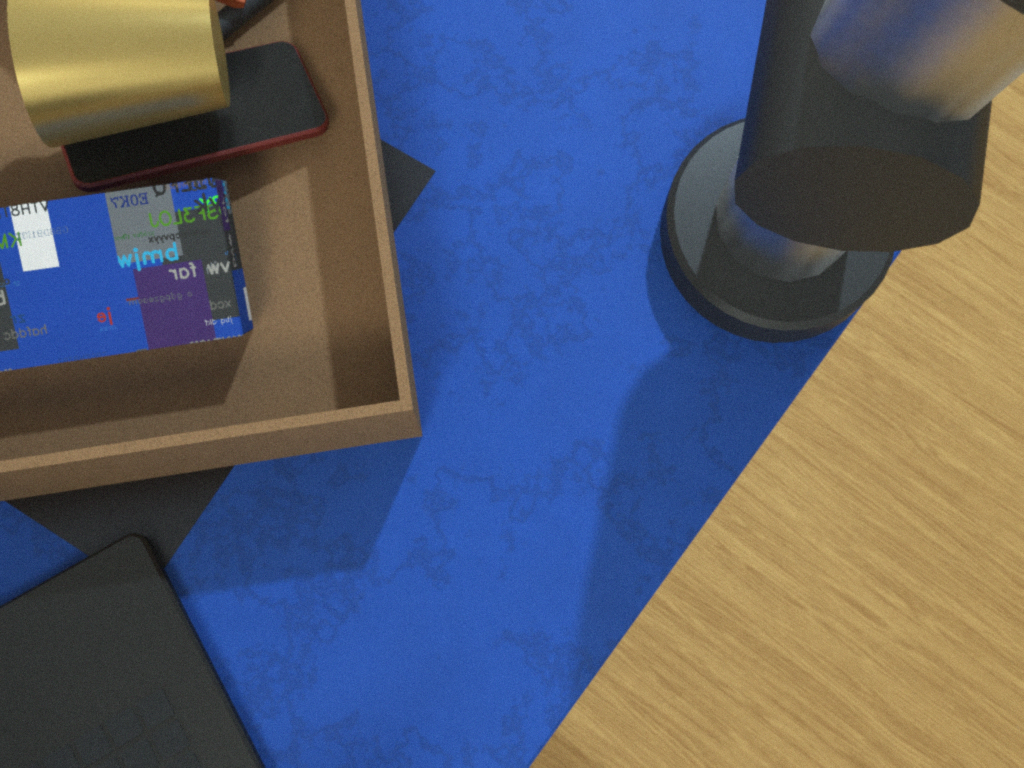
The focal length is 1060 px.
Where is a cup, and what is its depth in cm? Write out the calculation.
Pixel: (115, 64)
Edges: (17, 76), (222, 42)
Apparent size = √((222 − 17)² + (76 − 42)²) = 208 px
True size ≈ 10.9 cm
Distance = focal length × true size ÷ apparent size = 1060 × 10.9 ÷ 208 = 55.5 cm
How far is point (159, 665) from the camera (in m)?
0.595
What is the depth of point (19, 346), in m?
0.607
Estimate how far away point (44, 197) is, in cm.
67.0
